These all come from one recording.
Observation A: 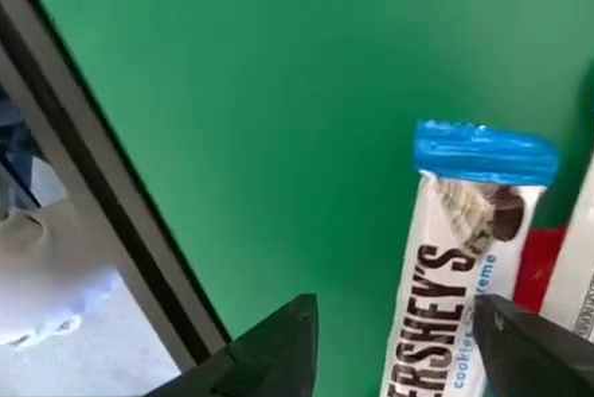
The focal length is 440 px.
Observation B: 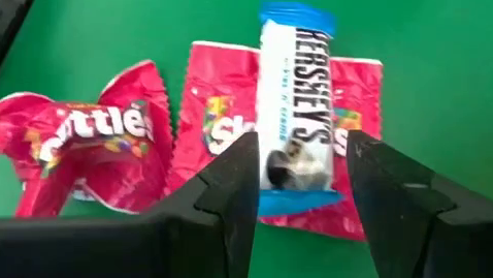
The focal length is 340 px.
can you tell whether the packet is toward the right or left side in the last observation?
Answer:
Left
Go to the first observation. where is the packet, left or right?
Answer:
Right
